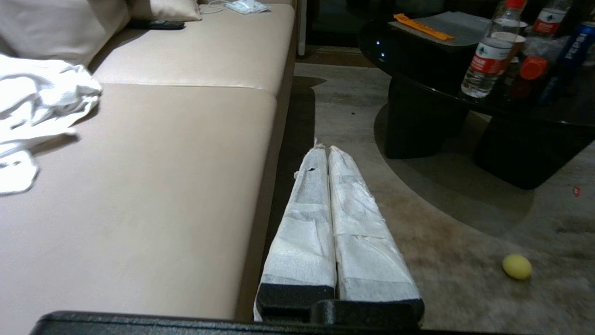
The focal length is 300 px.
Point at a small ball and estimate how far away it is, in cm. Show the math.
Pixel: (517, 267)
Edge pixels: (510, 278), (524, 257)
Apparent size = √((524 - 510)² + (278 - 257)²) = 25 px
Real size ≈ 6.9 cm
Distance from the camera = focal length · real size / apparent size = 300 · 6.9 / 25 = 82.8 cm
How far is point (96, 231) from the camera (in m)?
0.40
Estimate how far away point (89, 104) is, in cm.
59.8
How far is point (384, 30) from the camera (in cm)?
111.2
